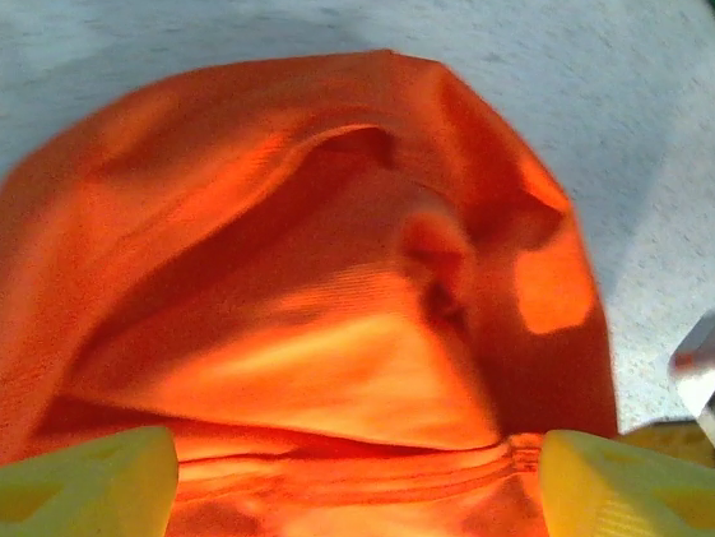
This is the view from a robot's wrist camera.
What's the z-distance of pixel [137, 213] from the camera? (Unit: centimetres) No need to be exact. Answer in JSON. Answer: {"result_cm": 19}
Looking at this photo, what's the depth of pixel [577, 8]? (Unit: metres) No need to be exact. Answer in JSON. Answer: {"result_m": 0.34}
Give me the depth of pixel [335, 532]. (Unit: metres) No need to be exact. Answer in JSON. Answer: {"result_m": 0.21}
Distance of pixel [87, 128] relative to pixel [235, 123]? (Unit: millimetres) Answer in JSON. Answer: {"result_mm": 63}
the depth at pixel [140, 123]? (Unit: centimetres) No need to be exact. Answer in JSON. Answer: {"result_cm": 20}
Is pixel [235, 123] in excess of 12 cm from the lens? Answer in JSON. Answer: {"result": true}
